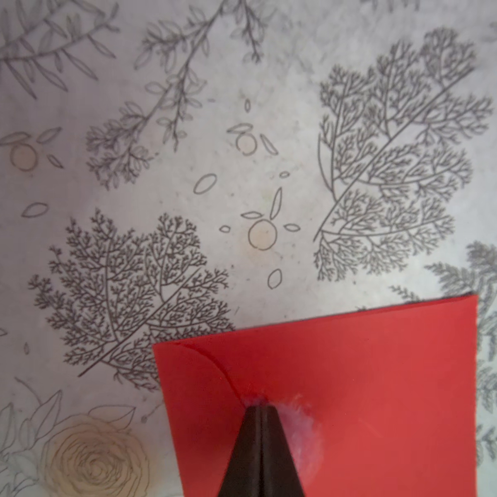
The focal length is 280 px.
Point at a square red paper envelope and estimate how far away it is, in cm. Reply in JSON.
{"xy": [376, 373], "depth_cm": 9.4}
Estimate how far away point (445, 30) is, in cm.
7.6
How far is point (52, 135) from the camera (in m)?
0.08
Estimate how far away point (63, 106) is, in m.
0.07
